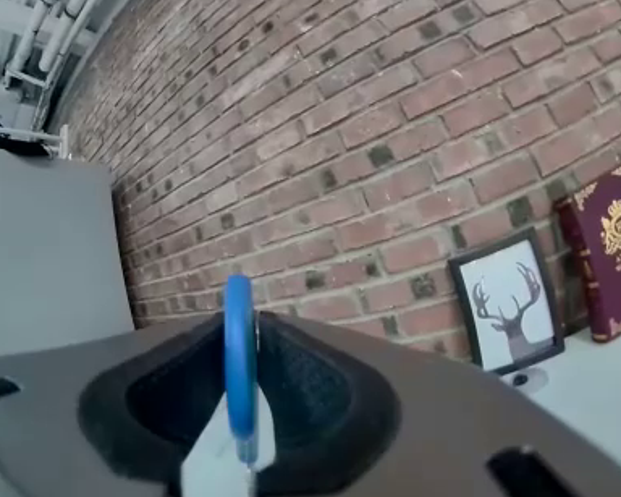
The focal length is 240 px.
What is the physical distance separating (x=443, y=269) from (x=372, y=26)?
481 millimetres

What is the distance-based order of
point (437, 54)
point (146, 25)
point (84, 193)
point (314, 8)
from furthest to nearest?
1. point (146, 25)
2. point (84, 193)
3. point (314, 8)
4. point (437, 54)

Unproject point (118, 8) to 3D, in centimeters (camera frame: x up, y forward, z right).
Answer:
(138.0, 68.8, -105.1)

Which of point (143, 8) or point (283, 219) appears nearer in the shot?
point (283, 219)

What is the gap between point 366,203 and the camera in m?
0.450

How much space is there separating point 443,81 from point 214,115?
53.1 centimetres

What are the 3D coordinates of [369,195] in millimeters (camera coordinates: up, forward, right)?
(93, 445, 109)

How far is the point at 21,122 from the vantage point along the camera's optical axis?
0.936 metres

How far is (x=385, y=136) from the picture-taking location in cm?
41.9

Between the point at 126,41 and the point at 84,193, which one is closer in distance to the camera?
the point at 84,193

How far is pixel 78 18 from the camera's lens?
541mm

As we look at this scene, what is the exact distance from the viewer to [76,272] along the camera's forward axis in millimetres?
510

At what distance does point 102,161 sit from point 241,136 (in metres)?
0.813

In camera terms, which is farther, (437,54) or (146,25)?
(146,25)

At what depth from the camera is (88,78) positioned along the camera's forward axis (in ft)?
2.740

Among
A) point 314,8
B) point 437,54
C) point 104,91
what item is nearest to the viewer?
point 437,54

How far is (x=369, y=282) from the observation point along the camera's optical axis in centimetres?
46.8

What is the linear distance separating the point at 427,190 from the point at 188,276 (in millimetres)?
609

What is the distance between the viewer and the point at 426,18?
348mm

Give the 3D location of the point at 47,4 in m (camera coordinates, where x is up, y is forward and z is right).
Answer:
(1.204, 0.357, -1.275)

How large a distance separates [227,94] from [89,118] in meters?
1.045

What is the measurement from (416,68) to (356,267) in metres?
0.385

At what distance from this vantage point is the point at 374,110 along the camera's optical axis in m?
0.415
